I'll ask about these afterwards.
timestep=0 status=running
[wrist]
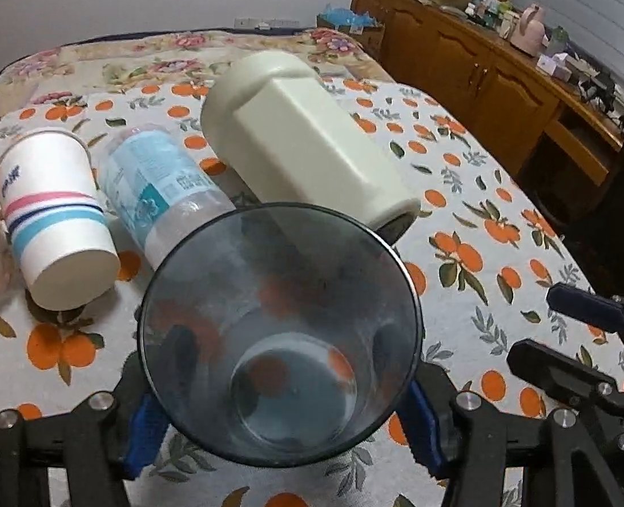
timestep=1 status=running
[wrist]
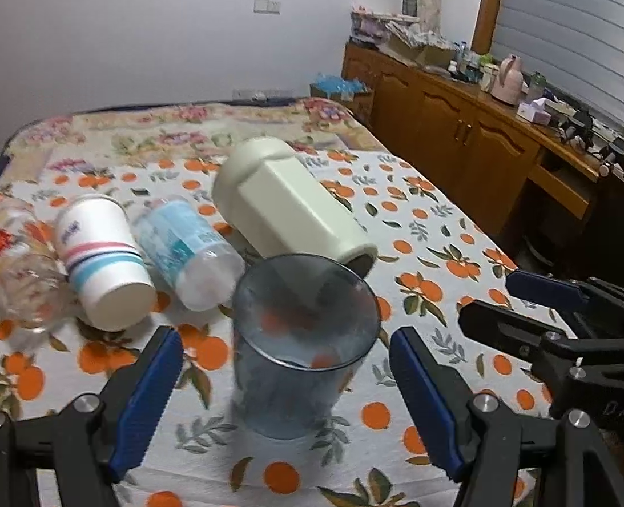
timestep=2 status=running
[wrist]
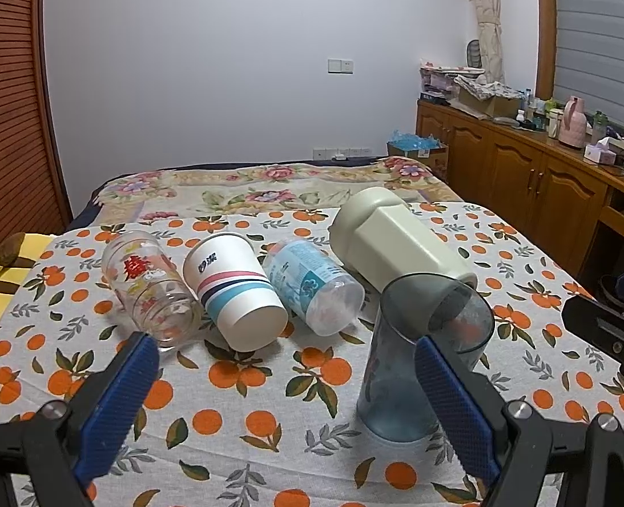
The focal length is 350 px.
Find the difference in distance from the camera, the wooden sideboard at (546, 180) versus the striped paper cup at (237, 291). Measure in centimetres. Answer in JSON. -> {"estimate_cm": 105.2}
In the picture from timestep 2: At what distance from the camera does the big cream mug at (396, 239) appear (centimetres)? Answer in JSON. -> {"estimate_cm": 30.1}
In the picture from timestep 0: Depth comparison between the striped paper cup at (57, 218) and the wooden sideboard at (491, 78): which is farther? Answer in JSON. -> {"estimate": "wooden sideboard"}
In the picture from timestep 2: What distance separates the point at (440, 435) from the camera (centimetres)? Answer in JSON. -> {"estimate_cm": 21.4}
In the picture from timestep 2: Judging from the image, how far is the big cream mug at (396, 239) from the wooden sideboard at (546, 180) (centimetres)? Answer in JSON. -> {"estimate_cm": 145.5}
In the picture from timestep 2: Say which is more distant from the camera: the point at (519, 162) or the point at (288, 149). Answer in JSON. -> {"estimate": "point at (288, 149)"}
